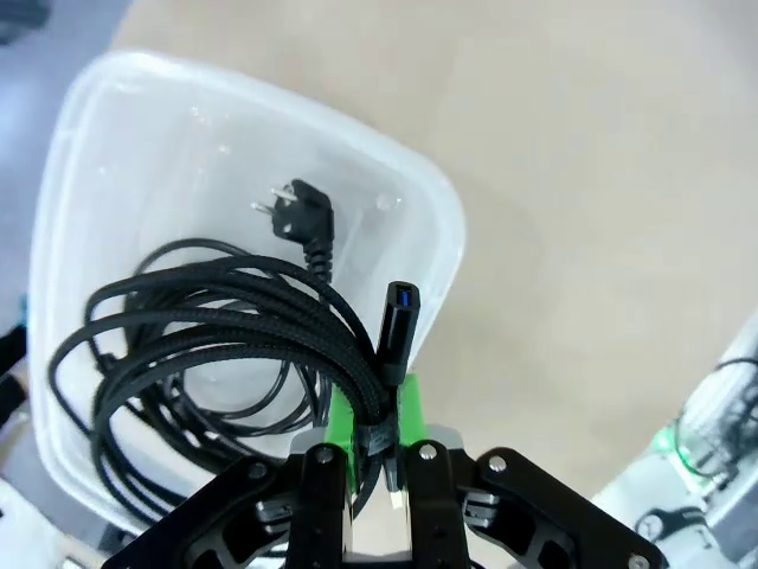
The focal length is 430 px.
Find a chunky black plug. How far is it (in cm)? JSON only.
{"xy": [301, 213], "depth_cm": 23.5}
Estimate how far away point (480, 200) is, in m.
0.283
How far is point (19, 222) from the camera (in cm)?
126.5
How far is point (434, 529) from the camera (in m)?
0.079
